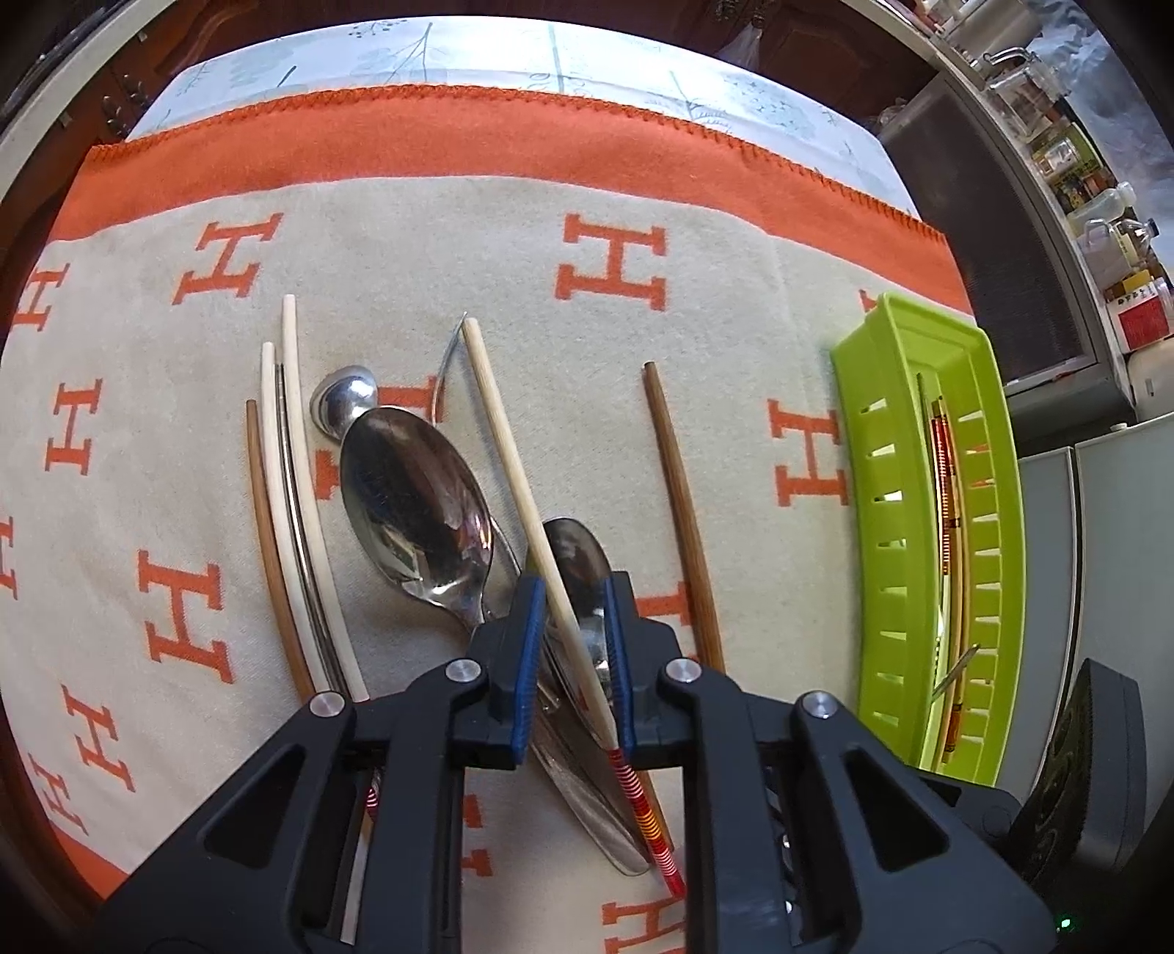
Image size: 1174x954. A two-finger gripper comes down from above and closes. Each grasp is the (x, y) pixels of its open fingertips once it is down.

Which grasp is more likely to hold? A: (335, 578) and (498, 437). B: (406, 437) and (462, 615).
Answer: A

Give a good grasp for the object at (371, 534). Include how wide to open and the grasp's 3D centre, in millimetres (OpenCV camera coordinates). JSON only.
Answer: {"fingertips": [[362, 597], [497, 445]], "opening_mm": 63, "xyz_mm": [-44, 18, 129]}

